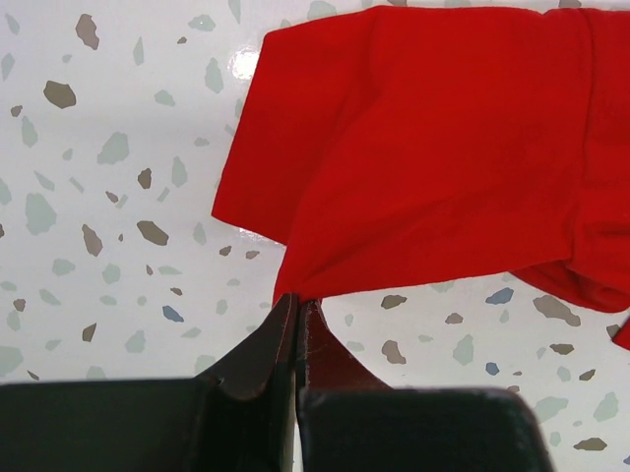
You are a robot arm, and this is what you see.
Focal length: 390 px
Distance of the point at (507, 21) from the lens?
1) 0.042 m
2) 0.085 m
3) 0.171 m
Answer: 3)
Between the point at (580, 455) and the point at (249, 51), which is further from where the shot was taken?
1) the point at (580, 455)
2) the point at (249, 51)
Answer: 1)
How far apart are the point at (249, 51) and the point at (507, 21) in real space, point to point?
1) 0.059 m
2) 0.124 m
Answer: 2)
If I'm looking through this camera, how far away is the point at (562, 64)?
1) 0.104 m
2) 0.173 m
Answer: 2)
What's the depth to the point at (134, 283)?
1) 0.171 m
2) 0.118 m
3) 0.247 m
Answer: 3)
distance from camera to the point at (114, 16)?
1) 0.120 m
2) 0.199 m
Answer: 2)
